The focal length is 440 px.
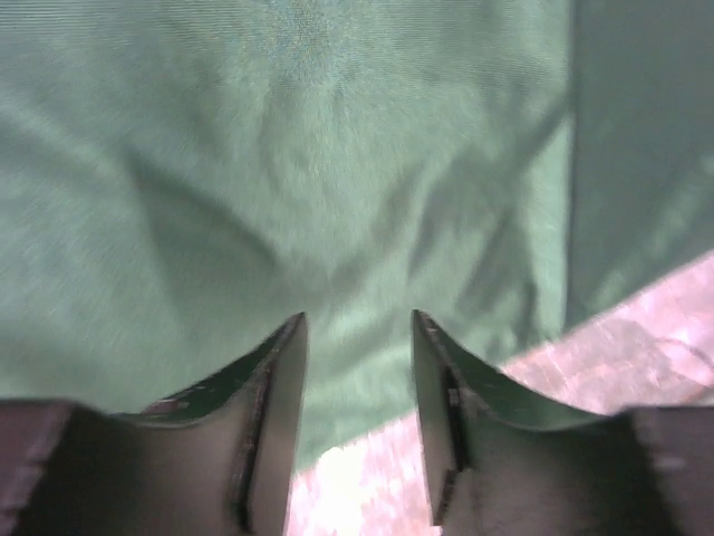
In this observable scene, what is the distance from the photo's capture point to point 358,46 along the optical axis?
0.487 ft

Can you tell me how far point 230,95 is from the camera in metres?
0.14

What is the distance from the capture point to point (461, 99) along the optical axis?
17.2cm

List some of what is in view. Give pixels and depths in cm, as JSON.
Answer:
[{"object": "napkin", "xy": [279, 168], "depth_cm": 15.0}]

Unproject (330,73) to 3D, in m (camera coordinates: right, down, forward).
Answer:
(-0.011, -0.067, 0.147)

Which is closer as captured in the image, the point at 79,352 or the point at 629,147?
the point at 79,352

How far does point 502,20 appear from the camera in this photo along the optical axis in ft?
0.55

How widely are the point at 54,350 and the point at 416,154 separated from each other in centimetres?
14.2

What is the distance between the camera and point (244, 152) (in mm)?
143

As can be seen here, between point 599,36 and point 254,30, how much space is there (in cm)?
15.3

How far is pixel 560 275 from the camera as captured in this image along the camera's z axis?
0.757 ft

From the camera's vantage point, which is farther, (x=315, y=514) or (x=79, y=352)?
(x=315, y=514)

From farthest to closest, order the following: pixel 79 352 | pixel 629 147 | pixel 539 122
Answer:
pixel 629 147 → pixel 539 122 → pixel 79 352

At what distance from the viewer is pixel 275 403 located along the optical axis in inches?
4.08

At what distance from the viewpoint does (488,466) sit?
0.07m

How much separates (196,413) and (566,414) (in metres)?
0.06

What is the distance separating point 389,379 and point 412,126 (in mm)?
111

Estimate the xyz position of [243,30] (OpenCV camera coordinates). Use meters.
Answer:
(-0.036, -0.073, 0.132)
